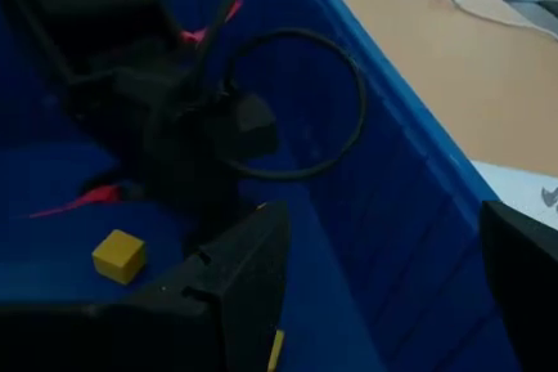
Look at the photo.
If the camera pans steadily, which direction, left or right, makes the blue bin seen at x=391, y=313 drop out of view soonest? left
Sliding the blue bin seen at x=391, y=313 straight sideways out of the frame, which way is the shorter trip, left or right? right
